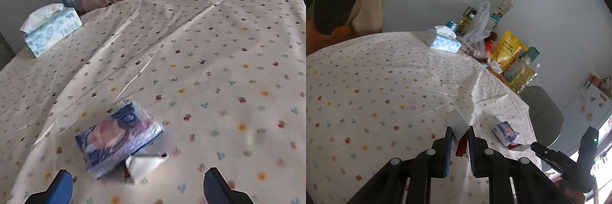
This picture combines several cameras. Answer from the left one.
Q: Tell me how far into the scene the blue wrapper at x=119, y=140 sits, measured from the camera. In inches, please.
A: The depth is 7 inches.
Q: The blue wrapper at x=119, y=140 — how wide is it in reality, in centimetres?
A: I'd say 7 centimetres.
